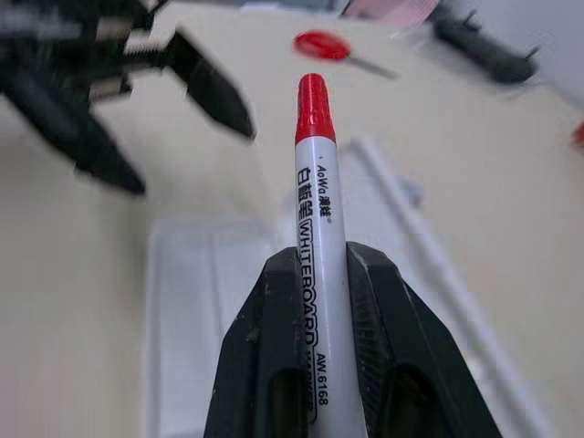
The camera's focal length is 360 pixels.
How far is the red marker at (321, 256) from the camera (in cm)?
9.2
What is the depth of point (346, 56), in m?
0.572
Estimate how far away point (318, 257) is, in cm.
9.1
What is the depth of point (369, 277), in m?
0.073
